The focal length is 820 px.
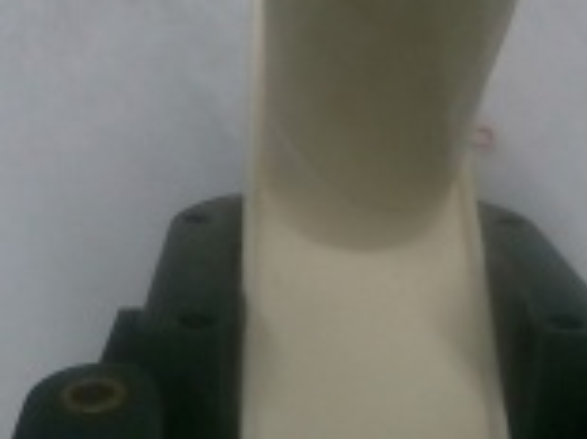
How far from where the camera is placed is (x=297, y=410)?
0.276 ft

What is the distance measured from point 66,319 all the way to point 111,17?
0.272 feet

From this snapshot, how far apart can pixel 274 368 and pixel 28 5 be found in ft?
0.547

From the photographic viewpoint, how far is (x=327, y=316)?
9.1cm

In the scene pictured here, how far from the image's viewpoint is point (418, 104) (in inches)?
3.35

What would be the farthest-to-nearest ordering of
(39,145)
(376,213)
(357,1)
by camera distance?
(39,145)
(376,213)
(357,1)

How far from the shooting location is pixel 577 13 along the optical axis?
22.4 cm

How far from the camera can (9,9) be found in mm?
219

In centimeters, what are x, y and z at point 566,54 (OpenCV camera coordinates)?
(7.2, -4.3, 21.9)

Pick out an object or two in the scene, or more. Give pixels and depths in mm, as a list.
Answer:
- brush (388, 259): 95 mm

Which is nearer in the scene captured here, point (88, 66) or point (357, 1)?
point (357, 1)

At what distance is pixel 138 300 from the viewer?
19.1cm

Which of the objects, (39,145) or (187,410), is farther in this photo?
(39,145)

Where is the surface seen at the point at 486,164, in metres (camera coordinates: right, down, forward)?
(0.048, -0.014, 0.207)

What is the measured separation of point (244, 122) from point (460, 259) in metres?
0.122

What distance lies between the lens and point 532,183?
0.205m

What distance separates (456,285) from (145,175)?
0.124 meters

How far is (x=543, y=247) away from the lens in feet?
0.319
